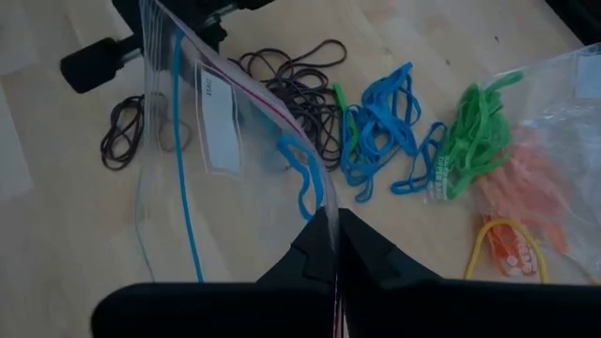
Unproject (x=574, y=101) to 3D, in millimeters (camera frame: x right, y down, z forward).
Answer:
(224, -57, 249)

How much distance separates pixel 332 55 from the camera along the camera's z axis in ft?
1.11

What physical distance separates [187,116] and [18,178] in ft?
0.55

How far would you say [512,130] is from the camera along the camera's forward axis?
0.889 ft

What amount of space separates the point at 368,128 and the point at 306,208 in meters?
0.10

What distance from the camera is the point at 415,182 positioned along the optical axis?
30.0 centimetres

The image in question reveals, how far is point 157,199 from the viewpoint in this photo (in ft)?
0.94

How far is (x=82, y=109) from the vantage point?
310mm

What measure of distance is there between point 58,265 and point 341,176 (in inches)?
10.58

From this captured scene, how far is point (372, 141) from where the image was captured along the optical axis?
0.30 meters

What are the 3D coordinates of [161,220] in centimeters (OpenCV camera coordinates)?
(-13.2, 4.6, 28.3)

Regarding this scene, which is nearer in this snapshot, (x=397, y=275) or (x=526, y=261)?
(x=397, y=275)

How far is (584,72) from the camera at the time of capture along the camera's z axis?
245 mm

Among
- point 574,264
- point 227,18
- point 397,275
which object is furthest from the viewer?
point 227,18

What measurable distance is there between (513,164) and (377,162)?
119 millimetres

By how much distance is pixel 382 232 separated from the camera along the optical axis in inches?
11.29

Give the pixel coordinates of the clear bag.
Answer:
[203, 112]

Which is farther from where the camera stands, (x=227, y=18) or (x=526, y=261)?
(x=227, y=18)
